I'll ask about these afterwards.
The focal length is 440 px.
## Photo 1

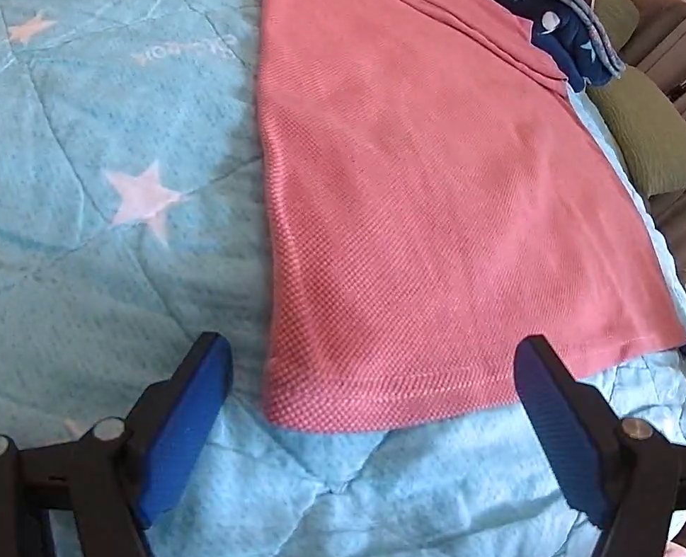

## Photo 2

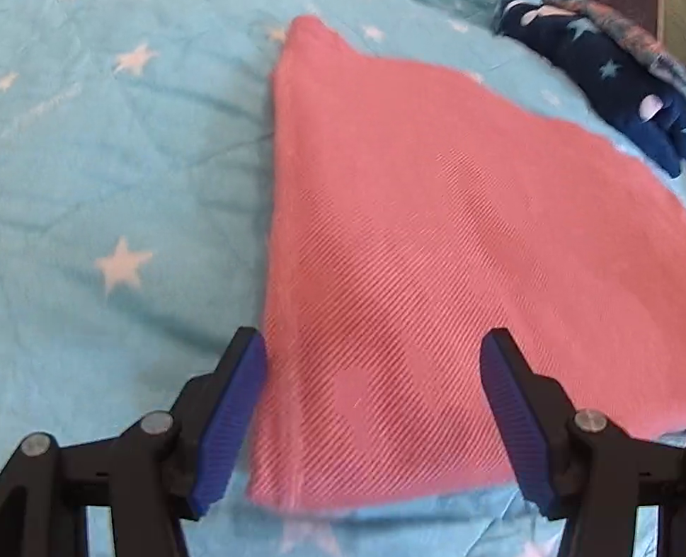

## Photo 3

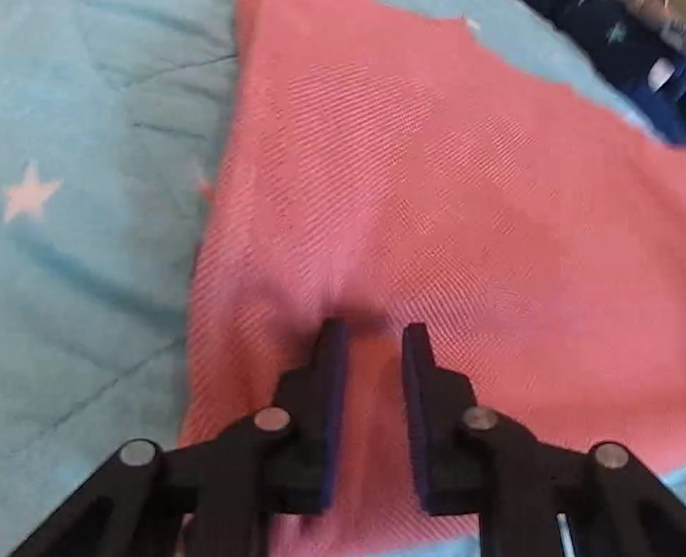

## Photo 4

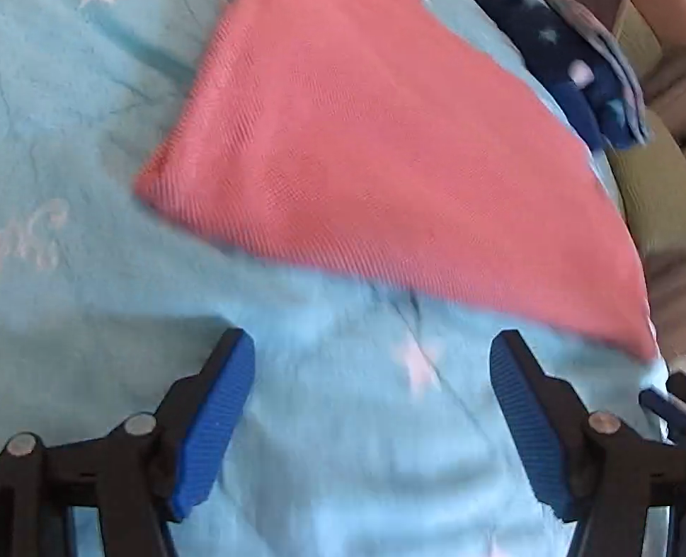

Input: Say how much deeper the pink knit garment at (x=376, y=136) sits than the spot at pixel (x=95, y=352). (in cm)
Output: around 8.4 centimeters
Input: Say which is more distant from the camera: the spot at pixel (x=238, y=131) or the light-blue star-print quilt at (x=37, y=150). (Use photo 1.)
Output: the spot at pixel (x=238, y=131)
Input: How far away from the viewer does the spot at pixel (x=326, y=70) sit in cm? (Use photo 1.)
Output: around 18.8 centimeters
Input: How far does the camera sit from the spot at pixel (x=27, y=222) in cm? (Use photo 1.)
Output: around 9.9 centimeters
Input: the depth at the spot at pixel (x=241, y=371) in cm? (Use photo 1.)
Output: around 11.1 centimeters
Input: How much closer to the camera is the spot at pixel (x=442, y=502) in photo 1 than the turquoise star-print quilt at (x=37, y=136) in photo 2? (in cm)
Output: 4.9 centimeters
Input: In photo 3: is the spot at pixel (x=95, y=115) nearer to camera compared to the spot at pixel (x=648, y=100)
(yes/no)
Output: yes
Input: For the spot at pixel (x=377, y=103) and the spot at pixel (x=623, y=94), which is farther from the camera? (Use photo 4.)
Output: the spot at pixel (x=623, y=94)
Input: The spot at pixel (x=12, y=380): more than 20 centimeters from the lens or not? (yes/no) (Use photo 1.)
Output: no
